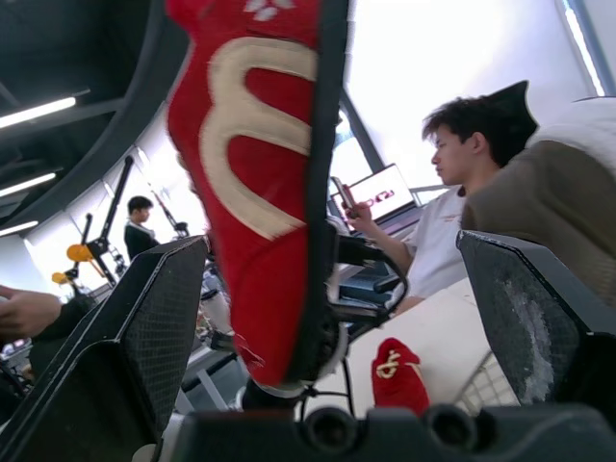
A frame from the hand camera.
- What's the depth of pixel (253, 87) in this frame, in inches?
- around 4.2 in
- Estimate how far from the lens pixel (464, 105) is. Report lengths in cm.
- around 106.3 cm
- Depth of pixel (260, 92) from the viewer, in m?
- around 0.106 m
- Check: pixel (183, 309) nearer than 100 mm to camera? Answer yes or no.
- yes
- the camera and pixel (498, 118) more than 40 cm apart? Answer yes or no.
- yes
